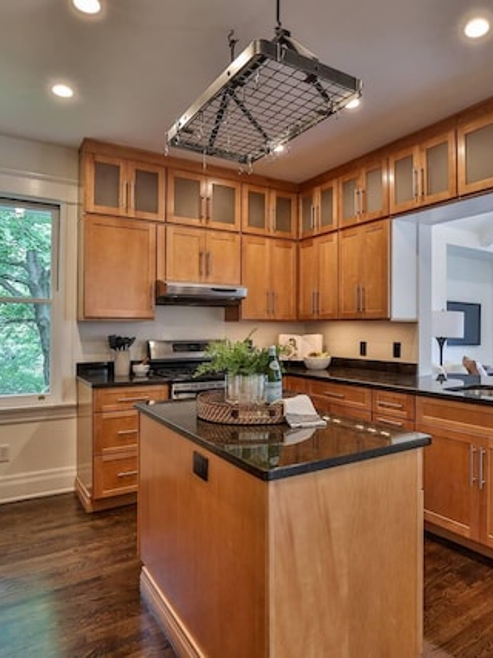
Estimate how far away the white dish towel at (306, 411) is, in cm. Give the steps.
Endpoints: (285, 419), (324, 419)
True size ≈ 15.8 cm
Size in the image = 324 - 285 = 39 px
Focal length ≈ 480 px
Depth = focal length · true size / size in the image = 480 · 15.8 / 39 = 194.5 cm
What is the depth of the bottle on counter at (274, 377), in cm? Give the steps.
Endpoints: (273, 345), (273, 402)
True size ≈ 22.8 cm
Size in the image = 402 - 345 = 57 px
Depth = focal length · true size / size in the image = 480 · 22.8 / 57 = 192.0 cm
